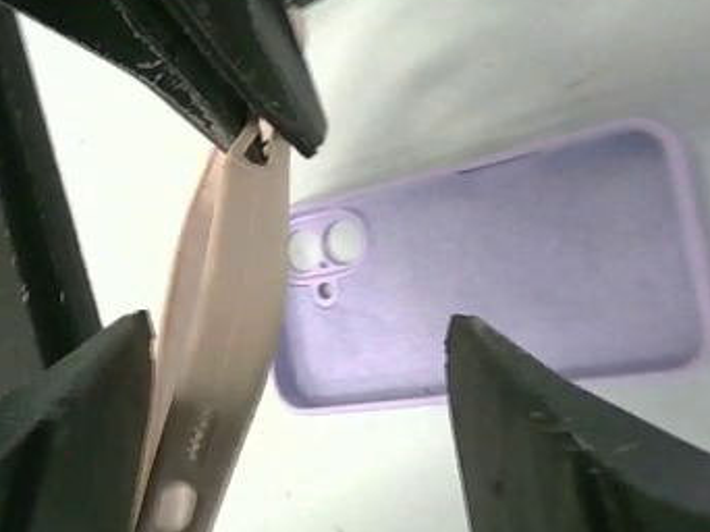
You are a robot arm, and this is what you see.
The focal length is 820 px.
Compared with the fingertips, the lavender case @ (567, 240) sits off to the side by 0.08 metres to the right.
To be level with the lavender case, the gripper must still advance 0.08 metres.
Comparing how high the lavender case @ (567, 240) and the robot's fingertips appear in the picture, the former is higher.
